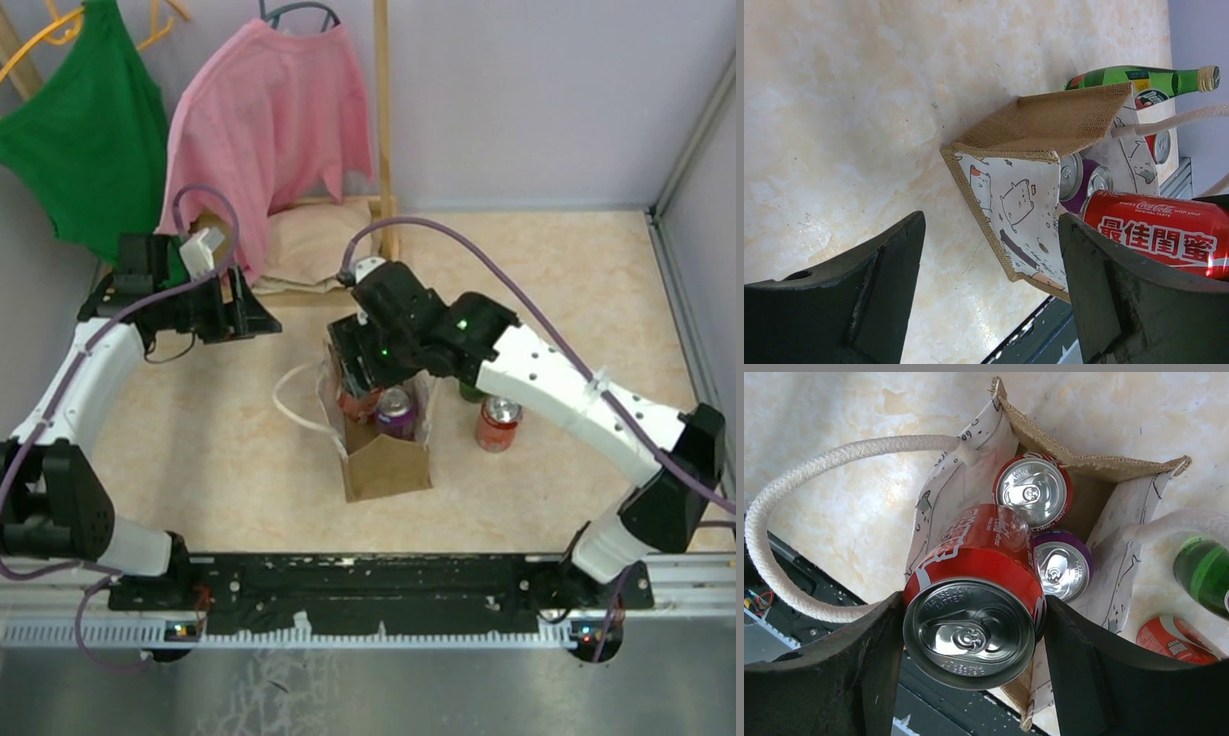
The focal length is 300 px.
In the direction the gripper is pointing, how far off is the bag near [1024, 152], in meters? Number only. 0.092
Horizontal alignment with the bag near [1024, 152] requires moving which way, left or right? right
